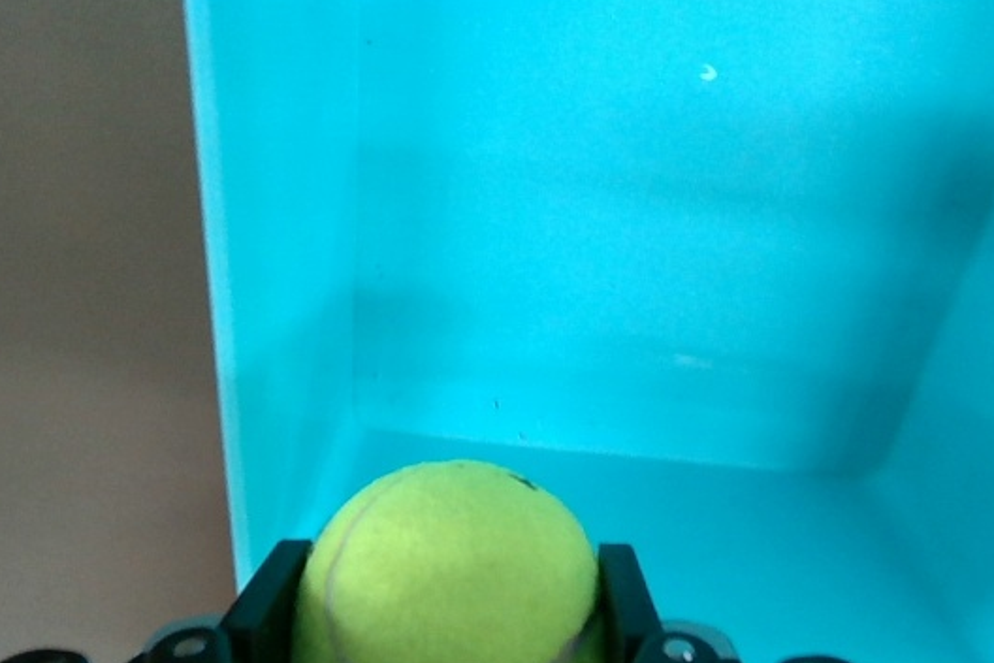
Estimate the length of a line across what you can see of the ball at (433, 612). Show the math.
Real span ~ 5.5 cm
Opposite edges: (296, 612), (595, 612)
Span in pixels = 595 - 296 = 299 px
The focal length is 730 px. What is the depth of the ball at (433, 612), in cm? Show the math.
Depth = focal length * real span / span in pixels = 730 * 5.5 / 299 = 13.4 cm
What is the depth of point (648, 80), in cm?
23.8
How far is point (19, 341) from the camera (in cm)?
28.3
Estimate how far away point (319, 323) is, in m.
0.234
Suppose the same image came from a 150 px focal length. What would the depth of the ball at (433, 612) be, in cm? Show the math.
Depth = focal length * real span / span in pixels = 150 * 5.5 / 299 = 2.8 cm
